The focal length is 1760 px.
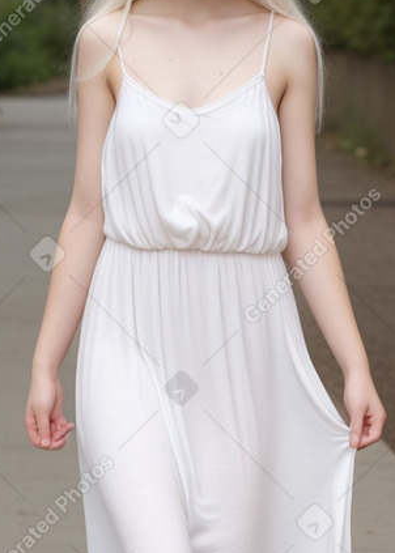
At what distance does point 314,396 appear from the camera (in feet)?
9.90

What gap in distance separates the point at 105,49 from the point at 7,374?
14.8ft

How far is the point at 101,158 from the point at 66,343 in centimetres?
33

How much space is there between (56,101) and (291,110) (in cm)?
3429

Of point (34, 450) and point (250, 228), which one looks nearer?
point (250, 228)

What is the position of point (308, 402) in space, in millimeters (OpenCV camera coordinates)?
(190, 216, 3026)

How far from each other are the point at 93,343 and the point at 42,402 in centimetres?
15

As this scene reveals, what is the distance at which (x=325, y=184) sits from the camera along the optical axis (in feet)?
54.9

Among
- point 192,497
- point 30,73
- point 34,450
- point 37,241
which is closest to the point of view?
point 192,497

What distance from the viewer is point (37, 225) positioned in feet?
41.9

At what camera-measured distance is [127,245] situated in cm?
298

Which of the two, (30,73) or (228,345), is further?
(30,73)

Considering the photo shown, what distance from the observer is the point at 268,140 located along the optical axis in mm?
2985

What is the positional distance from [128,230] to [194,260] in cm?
12

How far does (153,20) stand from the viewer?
3.05 m

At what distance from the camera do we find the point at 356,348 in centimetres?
301

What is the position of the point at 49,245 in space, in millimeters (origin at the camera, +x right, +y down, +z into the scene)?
(-981, -208, 11627)

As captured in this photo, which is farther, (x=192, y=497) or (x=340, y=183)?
(x=340, y=183)

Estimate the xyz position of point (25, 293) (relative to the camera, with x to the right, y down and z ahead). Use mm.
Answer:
(-946, 94, 9677)

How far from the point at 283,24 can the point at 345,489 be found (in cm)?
81

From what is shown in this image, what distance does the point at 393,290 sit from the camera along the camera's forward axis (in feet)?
32.7

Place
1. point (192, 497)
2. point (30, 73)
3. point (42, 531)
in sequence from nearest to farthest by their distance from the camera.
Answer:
point (192, 497) → point (42, 531) → point (30, 73)

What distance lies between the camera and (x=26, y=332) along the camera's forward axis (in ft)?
27.8
